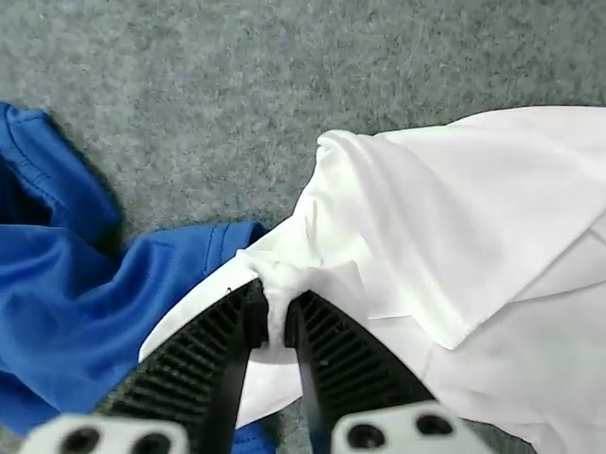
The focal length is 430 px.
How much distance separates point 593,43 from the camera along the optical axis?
0.639ft

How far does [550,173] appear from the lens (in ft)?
0.596

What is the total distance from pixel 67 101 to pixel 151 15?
0.058 metres

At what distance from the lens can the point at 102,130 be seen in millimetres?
209

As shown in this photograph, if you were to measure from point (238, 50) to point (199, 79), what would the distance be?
0.023 meters

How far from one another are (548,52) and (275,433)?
0.715ft

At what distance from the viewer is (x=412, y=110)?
202mm

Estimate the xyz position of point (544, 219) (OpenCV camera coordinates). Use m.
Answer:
(0.105, -0.001, 0.179)

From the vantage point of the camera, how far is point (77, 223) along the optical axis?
18.5cm

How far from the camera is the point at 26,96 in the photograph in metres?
0.211

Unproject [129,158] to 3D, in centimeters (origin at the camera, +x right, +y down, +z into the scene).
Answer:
(-7.9, -3.1, 20.8)

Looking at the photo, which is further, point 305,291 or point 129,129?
point 129,129

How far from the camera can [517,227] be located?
180 millimetres

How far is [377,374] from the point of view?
9.1 centimetres
